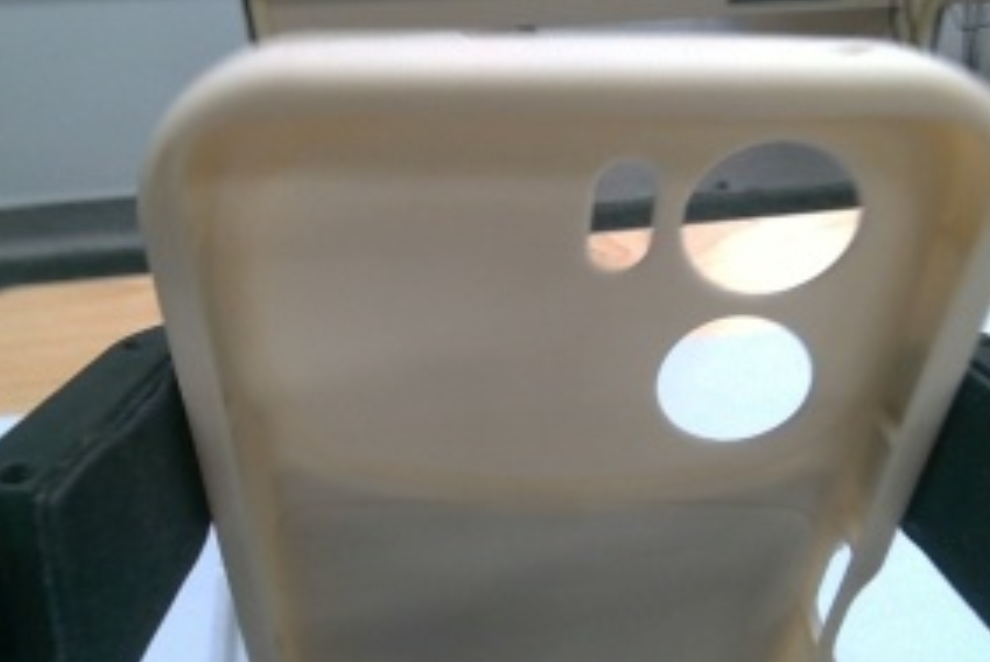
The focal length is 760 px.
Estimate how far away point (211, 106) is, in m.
0.064
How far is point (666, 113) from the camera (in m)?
0.065
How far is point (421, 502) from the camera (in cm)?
9.1
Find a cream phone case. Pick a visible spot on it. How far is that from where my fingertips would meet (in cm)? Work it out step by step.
Where the fingertips would meet: at (532, 358), depth ≈ 11.4 cm
Cream phone case: at (564, 415), depth ≈ 8.5 cm
Forward = object depth - fingertip depth = 8.5 - 11.4 = -2.9 cm
Right of the fingertips ≈ 0.1 cm
Down from the fingertips ≈ 0.5 cm
Total distance = √(forward² + right² + down²) = √((-2.9)² + 0.1² + 0.5²) = 2.9 cm
